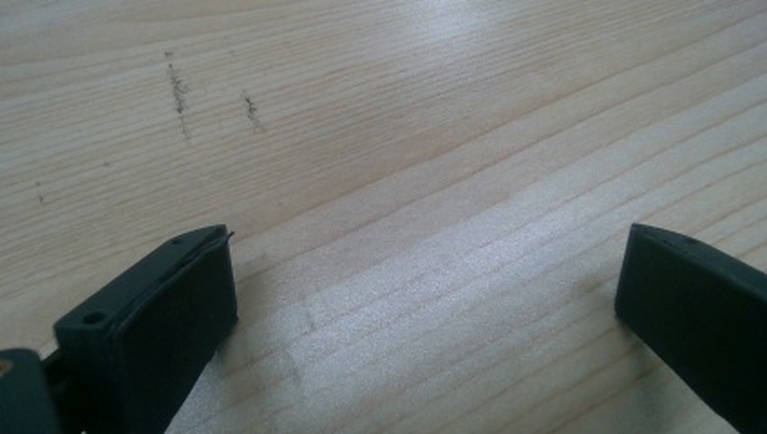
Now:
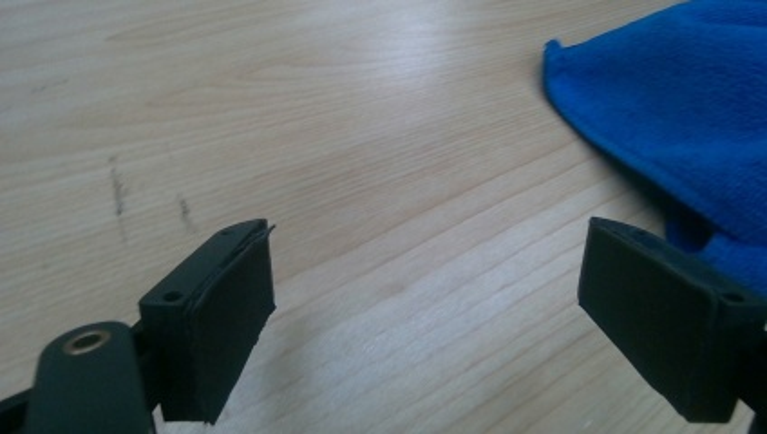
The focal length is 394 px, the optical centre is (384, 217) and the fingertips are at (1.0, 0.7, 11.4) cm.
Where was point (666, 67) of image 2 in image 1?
out of view
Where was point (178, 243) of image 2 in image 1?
[246, 142]
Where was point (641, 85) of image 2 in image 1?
out of view
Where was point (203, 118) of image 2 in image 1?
[265, 11]
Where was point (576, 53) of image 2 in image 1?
out of view
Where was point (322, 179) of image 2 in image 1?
[405, 77]
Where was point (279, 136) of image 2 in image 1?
[352, 30]
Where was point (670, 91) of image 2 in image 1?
out of view
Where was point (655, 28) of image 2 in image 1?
out of view
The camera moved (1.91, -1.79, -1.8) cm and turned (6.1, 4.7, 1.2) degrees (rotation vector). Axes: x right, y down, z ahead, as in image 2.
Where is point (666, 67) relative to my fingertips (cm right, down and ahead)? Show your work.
In image 1: out of view, so can't triangulate
Estimated depth ≈ 16.4 cm
Right of the camera ≈ 11.9 cm
Down from the camera ≈ -6.3 cm
Offset = (right, down, depth) − fingertips = (11.9, -6.3, 16.4) − (1.0, 0.7, 11.4) = (10.9, -7.0, 5.0) cm
Between the fingers? no
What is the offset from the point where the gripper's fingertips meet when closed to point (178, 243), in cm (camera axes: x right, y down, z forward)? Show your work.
In image 1: (246, 142)
Lens distortion: small
Corrected for the turn = (246, 142) rotated by (-6.1, -4.7, -1.2) degrees = (210, 186)
Disparity in y = 186 − 243 = -57 px
Pixels from centre = 186 − 217 = -31 px
Depth = (focal length × move down − pixels from centre × move ahead) ÷ disparity = (394 × (-1.79) − (-31) × (-1.8)) ÷ (-57) = (-705.26 − 55.8) ÷ (-57) = -761.06 ÷ (-57) = 13.4 cm
Right of the camera = (x − centre x) × depth ÷ focal length = (178 − 384) × 13.4 ÷ 394 = -7.0 cm
Down from the camera = (y − centre y) × depth ÷ focal length = (243 − 217) × 13.4 ÷ 394 = 0.9 cm
Offset = (right, down, depth) − fingertips = (-7.0, 0.9, 13.4) − (1.0, 0.7, 11.4) = (-8.0, 0.2, 2.0) cm
Between the fingers? no
